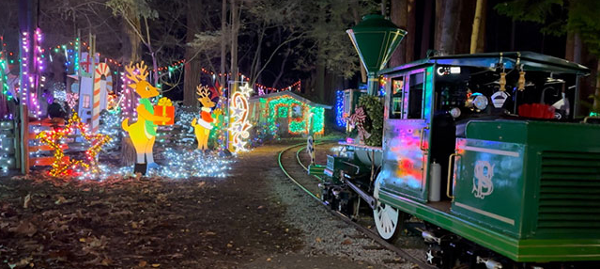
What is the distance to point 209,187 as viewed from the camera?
37.1ft

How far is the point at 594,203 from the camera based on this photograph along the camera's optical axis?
3.89 m

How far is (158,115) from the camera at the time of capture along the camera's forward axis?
12.8 metres

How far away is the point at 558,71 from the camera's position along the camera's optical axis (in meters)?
5.38

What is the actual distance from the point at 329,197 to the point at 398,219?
8.99ft

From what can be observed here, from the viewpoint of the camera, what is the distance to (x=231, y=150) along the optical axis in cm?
2033

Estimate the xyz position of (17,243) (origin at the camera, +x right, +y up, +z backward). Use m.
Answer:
(-3.92, -1.50, -5.73)

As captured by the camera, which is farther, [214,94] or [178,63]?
[178,63]

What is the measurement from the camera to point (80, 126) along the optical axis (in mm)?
12816

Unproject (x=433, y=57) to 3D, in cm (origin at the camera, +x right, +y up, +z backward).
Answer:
(166, 95, -523)

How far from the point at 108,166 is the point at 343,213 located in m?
9.09

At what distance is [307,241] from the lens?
22.6 feet

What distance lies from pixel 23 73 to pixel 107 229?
9299 mm

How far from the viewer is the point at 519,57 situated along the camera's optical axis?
15.9 ft

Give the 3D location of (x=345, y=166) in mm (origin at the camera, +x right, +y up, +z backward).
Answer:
(938, -676, -8705)

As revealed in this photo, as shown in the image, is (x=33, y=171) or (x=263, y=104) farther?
(x=263, y=104)

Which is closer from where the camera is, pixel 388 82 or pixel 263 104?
pixel 388 82

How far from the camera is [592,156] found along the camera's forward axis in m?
3.87

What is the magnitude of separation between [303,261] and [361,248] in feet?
3.60

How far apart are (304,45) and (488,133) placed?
33453 mm

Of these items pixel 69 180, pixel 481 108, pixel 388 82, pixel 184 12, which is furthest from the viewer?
pixel 184 12

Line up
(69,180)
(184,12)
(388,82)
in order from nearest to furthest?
(388,82)
(69,180)
(184,12)

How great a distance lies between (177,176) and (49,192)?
3916 millimetres
